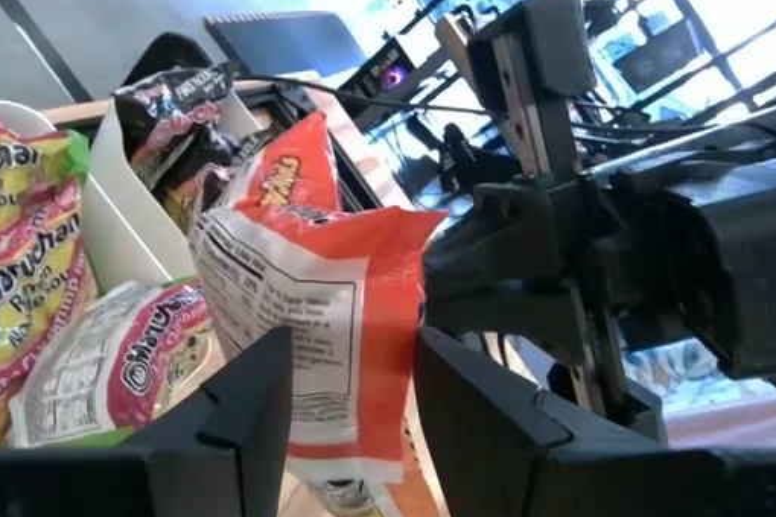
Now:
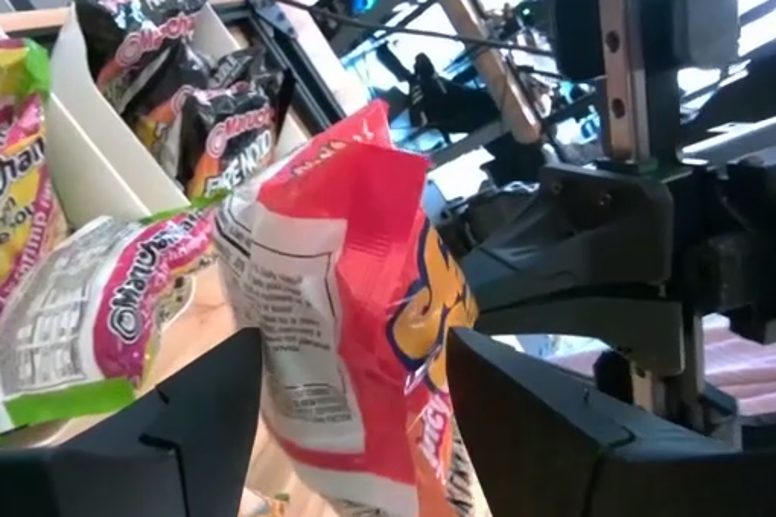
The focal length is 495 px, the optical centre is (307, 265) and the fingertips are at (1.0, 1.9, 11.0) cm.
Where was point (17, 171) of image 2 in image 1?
[54, 242]
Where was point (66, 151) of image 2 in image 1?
[99, 224]
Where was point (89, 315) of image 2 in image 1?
[105, 369]
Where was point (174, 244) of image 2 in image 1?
[187, 305]
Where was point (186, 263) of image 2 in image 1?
[198, 324]
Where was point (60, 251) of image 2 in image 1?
[88, 313]
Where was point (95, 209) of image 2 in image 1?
[123, 275]
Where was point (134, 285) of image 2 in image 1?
[147, 342]
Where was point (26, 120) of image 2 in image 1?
[64, 199]
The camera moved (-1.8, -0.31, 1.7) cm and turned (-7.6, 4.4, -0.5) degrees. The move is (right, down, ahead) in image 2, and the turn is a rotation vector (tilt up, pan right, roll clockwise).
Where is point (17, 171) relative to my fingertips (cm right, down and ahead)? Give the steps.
In image 1: (54, 242)
Lens distortion: small
With the camera's turn undone = (54, 242) rotated by (7.6, -4.4, 0.5) degrees = (0, 170)
Shift in x = 0 - 17 = -17 px
Pixels from centre = 0 - 307 = -307 px
Depth = (focal length · move right - pixels from centre · move ahead) / shift = (495 · (-1.8) - (-307) · 1.7) / (-17) = (-891 - (-521.9)) / (-17) = -369.1 / (-17) = 21.7 cm
Right of the camera ≈ -12.9 cm
Down from the camera ≈ -4.2 cm
Offset = (right, down, depth) - fingertips = (-12.9, -4.2, 21.7) - (1.0, 1.9, 11.0) = (-13.9, -6.1, 10.7) cm
Would the fingertips close on that exact spot? no
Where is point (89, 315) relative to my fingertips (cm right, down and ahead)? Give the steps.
In image 1: (105, 369)
Lens distortion: small
With the camera's turn undone = (105, 369) rotated by (7.6, -4.4, 0.5) degrees = (63, 302)
Shift in x = 63 - 89 = -26 px
Pixels from centre = 63 - 307 = -244 px
Depth = (focal length · move right - pixels from centre · move ahead) / shift = (495 · (-1.8) - (-244) · 1.7) / (-26) = (-891 - (-414.8)) / (-26) = -476.2 / (-26) = 18.3 cm
Right of the camera = (x - centre x) · depth / focal length = (89 - 307) · 18.3 / 495 = -8.1 cm
Down from the camera = (y - centre y) · depth / focal length = (315 - 265) · 18.3 / 495 = 1.8 cm
Offset = (right, down, depth) - fingertips = (-8.1, 1.8, 18.3) - (1.0, 1.9, 11.0) = (-9.1, -0.1, 7.3) cm
Would the fingertips close on that exact spot? no
